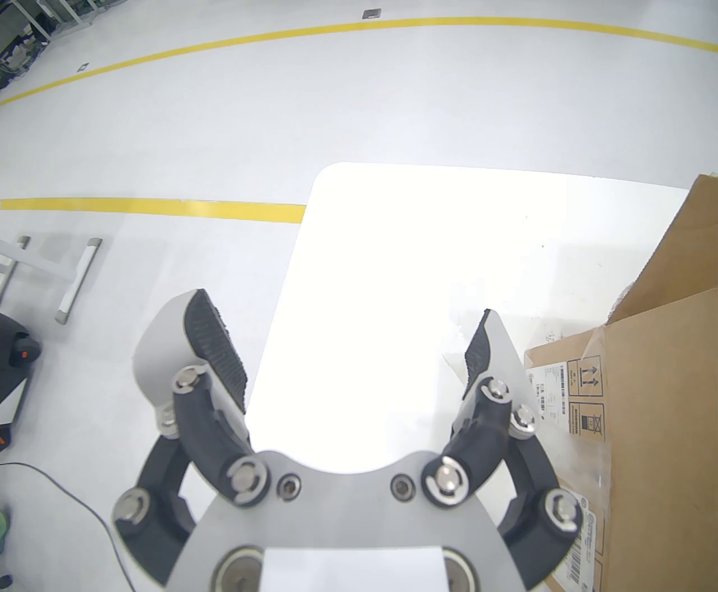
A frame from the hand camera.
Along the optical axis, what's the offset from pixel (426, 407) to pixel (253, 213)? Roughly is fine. 92 cm behind.
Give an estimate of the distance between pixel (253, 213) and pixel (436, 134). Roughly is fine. 95 cm or so.
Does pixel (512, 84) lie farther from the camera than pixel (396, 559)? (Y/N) Y.
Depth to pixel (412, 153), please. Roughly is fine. Pixel (412, 153) sits about 125 cm away.
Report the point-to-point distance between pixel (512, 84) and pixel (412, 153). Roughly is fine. Around 68 cm, point to point.
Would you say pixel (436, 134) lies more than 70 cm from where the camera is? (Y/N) Y.
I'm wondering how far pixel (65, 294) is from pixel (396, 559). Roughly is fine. ~191 cm
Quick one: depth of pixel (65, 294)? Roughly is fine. Roughly 128 cm from the viewpoint.
